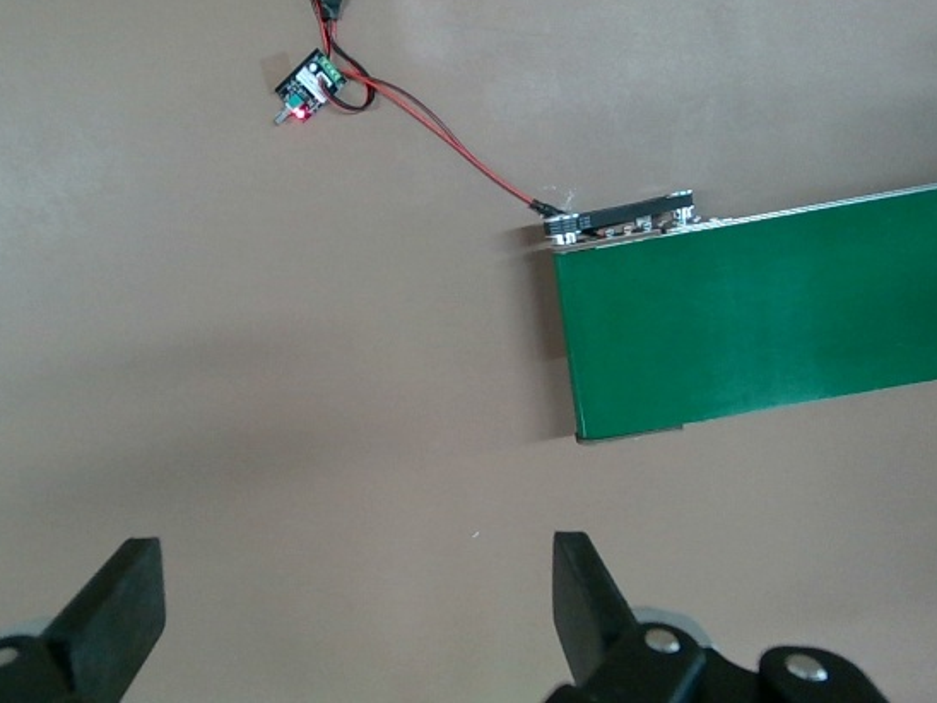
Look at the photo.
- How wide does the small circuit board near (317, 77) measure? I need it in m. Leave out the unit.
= 0.034
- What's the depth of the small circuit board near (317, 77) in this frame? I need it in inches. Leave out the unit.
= 20.9
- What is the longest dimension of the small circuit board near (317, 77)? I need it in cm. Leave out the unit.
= 6.6
